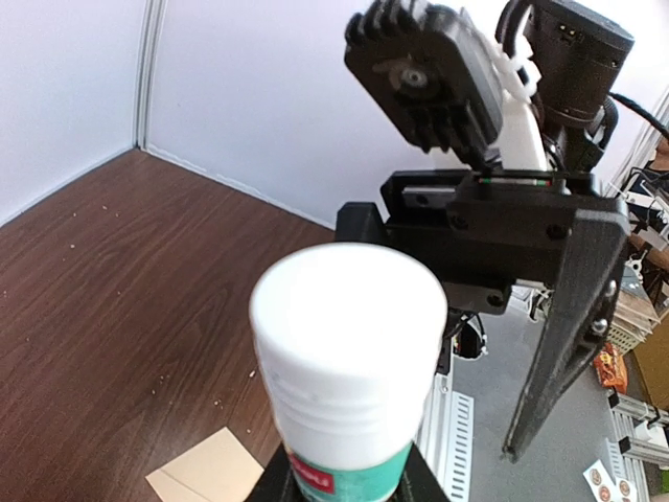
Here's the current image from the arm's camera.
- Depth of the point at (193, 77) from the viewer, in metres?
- 0.646 m
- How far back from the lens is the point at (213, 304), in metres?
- 0.471 m
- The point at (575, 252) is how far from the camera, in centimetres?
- 9.5 cm
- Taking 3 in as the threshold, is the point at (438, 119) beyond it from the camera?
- yes
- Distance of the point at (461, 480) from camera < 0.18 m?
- no
